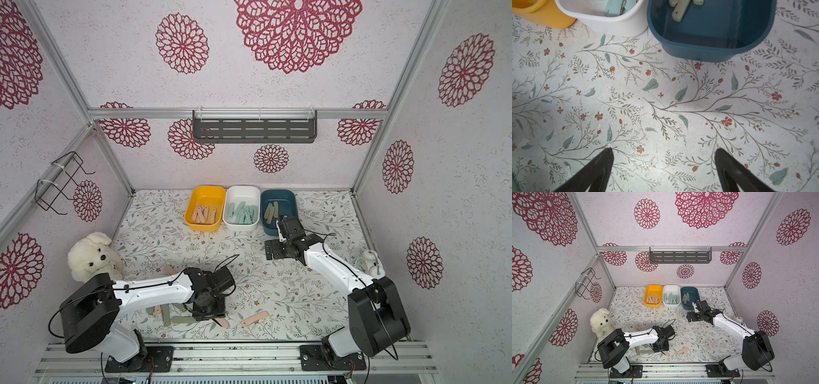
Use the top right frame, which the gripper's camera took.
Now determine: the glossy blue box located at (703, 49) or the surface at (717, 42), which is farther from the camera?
the surface at (717, 42)
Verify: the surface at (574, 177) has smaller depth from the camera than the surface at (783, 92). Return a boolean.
true
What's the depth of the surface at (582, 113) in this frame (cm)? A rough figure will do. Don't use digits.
twenty-three centimetres
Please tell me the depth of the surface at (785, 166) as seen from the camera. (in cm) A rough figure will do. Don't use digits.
seventeen centimetres
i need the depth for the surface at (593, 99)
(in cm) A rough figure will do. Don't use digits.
twenty-three centimetres
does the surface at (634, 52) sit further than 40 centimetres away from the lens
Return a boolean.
false
